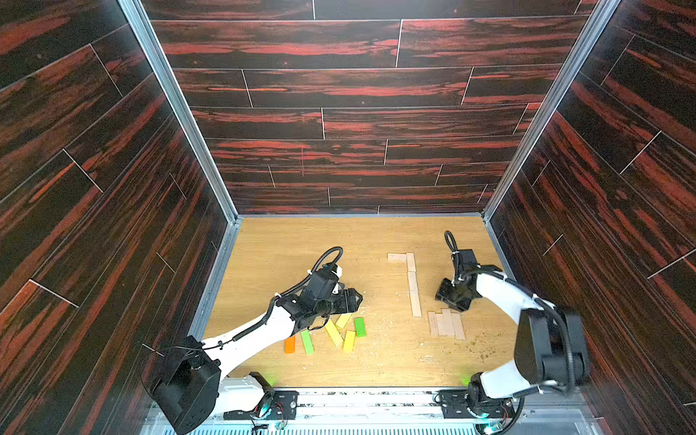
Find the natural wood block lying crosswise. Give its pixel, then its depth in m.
(398, 257), 1.067 m
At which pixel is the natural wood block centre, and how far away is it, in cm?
(414, 288), 98.1 cm
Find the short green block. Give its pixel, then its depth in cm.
(360, 322), 90.0 cm
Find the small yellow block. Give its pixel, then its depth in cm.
(348, 343), 85.1 cm
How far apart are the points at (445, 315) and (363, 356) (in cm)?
30.9
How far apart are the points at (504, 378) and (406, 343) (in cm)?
32.2
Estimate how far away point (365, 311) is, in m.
0.928
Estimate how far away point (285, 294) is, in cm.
65.0
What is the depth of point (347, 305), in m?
0.719
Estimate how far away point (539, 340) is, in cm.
44.8
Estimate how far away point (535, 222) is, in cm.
93.4
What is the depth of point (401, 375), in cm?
81.3
